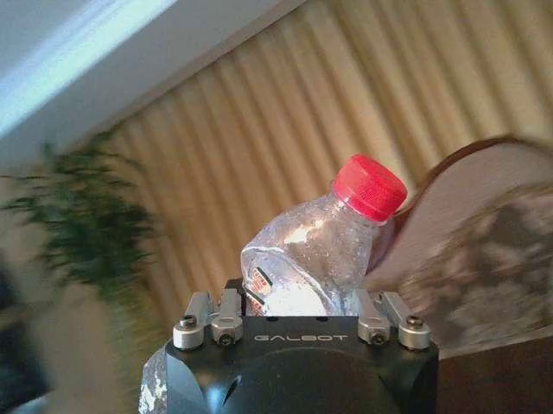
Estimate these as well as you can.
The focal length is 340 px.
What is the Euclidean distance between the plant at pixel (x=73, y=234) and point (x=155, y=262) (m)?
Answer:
Approx. 0.88 metres
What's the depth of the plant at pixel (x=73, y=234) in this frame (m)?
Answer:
Approx. 1.95 metres
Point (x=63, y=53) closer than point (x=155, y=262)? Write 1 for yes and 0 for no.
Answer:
1
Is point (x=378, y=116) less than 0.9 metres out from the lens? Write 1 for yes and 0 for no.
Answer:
0
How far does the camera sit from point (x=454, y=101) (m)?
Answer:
Approx. 2.00 metres
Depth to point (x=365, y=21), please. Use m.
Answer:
Approx. 2.11 metres
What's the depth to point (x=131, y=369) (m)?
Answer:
Approx. 2.00 metres
